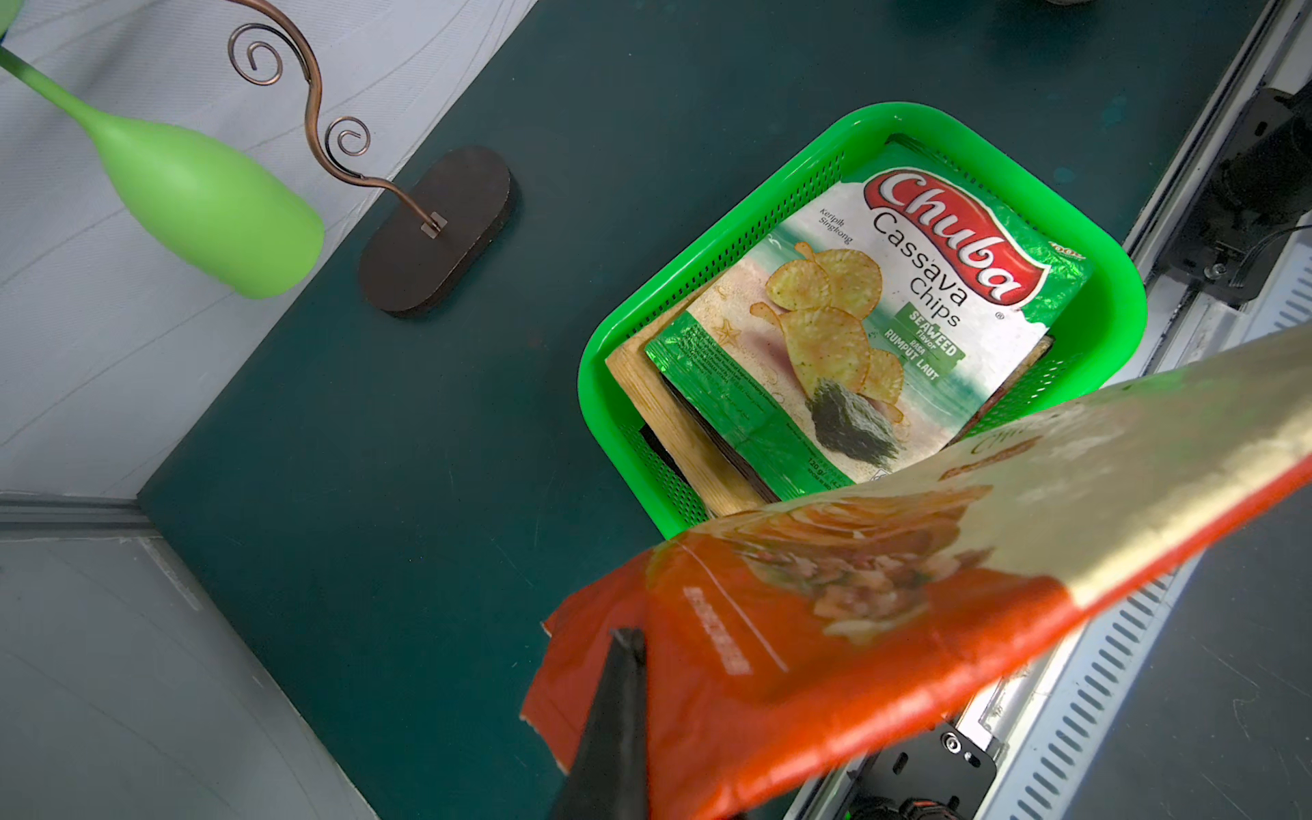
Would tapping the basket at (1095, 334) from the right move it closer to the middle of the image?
Yes
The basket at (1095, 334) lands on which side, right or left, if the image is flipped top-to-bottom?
Right
